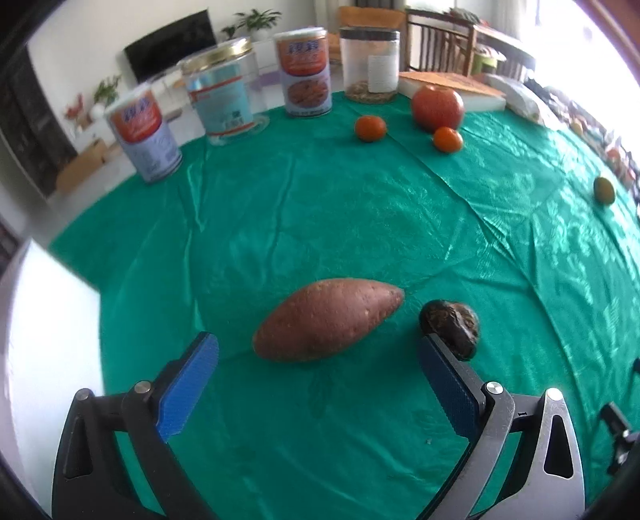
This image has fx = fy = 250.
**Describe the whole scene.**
A gripper reaches over a table covered in a shiny green cloth, with a sweet potato and a dark wrinkled item lying near its jaws. Farther back are a few cans and jars, a large red fruit and two small orange fruits. Behind the table is a bright room with a wall-mounted screen, potted plants and a wooden chair.

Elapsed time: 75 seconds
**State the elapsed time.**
75 seconds

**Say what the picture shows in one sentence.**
A gripper is poised over a green-covered table holding a sweet potato, a dark shriveled item, several fruits, and some cans and jars.

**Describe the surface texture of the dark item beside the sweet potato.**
Its surface is wrinkled and shriveled, with some shiny spots.

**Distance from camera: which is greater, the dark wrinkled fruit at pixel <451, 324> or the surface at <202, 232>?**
the surface at <202, 232>

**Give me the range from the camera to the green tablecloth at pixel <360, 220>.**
roughly 184 mm

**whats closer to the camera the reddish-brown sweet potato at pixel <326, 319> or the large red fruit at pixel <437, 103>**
the reddish-brown sweet potato

